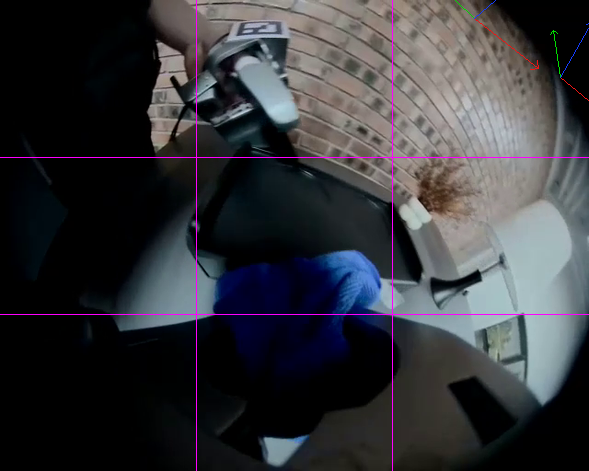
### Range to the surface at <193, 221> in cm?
7.6 cm

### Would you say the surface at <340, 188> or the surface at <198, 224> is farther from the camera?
The surface at <340, 188>

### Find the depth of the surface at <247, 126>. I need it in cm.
15.6 cm

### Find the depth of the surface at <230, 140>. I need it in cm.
16.5 cm

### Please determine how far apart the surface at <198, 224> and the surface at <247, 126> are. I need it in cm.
16.2 cm

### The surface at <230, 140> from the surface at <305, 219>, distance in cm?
16.4 cm

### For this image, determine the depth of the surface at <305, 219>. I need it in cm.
12.2 cm

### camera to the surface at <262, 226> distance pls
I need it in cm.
10.2 cm

